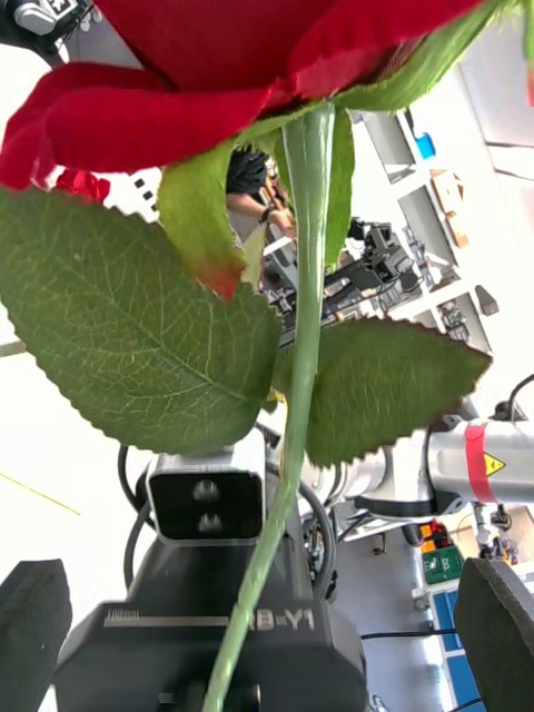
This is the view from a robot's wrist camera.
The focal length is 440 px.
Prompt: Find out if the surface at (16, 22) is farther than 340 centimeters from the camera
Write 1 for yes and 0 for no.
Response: 0

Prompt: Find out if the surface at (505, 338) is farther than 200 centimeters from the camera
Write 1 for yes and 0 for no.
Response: 1

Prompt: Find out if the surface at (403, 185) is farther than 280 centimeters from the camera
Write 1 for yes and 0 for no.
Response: 1

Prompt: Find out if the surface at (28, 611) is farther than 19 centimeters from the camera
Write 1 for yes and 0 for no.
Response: 0

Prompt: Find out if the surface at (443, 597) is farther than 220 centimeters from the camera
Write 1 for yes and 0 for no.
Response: 1

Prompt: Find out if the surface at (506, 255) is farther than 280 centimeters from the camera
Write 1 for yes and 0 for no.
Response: 1

